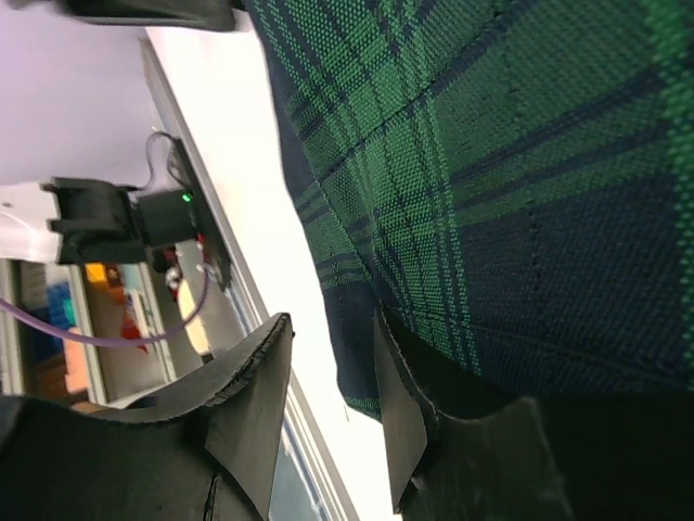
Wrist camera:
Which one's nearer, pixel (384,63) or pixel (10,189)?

pixel (384,63)

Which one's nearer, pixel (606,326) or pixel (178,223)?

pixel (606,326)

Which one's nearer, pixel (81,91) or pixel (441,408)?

pixel (441,408)

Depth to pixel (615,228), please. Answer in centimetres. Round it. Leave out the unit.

6

